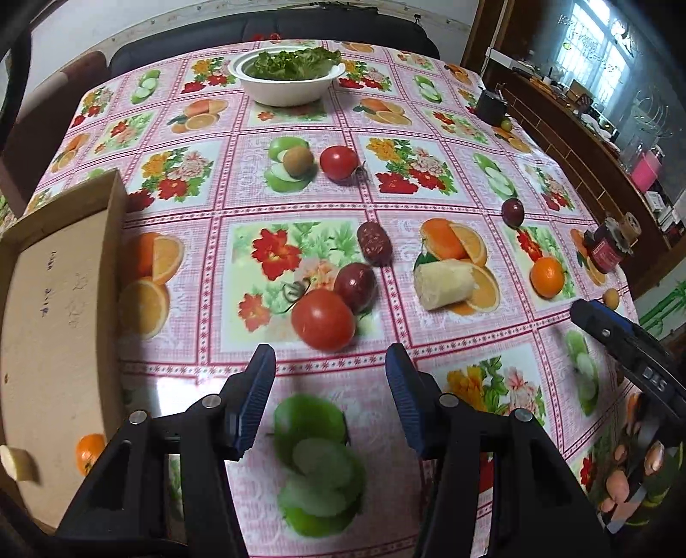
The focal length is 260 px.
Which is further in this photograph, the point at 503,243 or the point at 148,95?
the point at 148,95

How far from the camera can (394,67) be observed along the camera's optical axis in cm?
35.7

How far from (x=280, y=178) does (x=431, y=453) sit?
0.720ft

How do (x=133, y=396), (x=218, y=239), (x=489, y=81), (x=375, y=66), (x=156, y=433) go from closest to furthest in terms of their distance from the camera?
(x=156, y=433)
(x=133, y=396)
(x=218, y=239)
(x=375, y=66)
(x=489, y=81)

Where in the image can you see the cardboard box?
(56, 326)

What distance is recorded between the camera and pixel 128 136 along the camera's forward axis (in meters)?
0.237

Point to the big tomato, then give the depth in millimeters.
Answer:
(324, 319), 131 millimeters

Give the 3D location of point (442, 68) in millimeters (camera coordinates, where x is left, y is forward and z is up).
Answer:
(-240, 389, 453)

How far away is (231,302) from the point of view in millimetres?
158

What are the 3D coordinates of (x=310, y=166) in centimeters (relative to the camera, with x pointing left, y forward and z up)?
(1.7, 21.3, 9.9)

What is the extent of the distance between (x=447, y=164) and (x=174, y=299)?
0.965ft

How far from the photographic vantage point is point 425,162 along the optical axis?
0.250 metres

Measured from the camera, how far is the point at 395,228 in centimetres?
20.0

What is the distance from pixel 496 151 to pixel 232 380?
0.412 meters

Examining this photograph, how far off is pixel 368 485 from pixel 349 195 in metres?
0.209

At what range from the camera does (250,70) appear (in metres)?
0.244

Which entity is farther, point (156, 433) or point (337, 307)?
point (337, 307)

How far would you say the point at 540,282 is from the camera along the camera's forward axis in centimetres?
17.4

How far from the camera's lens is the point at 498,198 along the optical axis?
241mm
